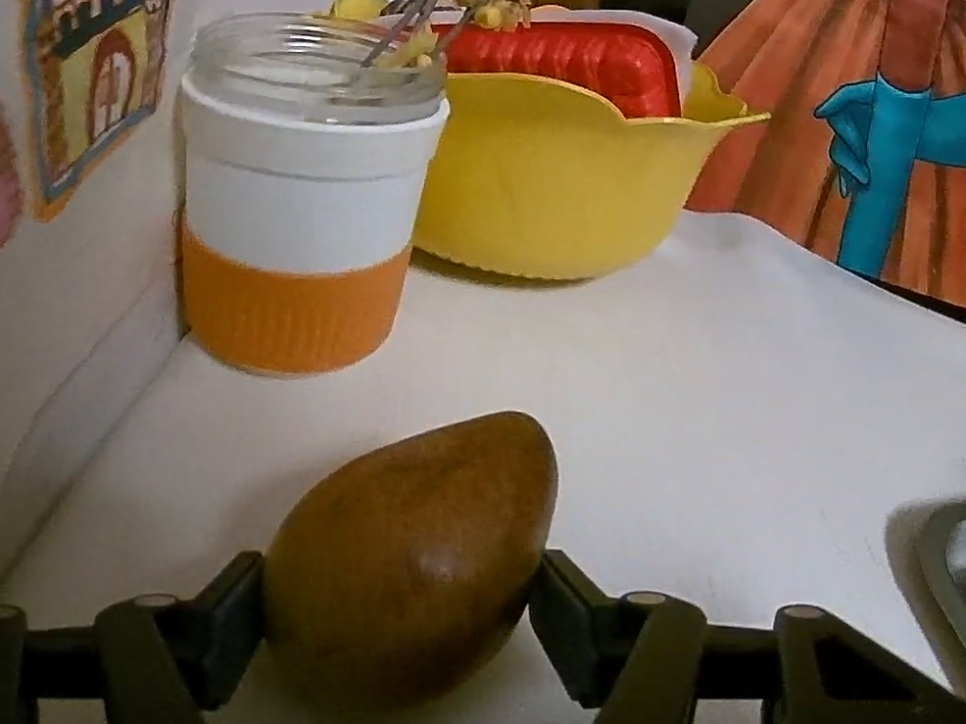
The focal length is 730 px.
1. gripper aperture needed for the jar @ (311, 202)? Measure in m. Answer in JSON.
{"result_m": 0.076}
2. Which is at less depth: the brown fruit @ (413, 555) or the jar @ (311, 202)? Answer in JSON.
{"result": "brown fruit"}
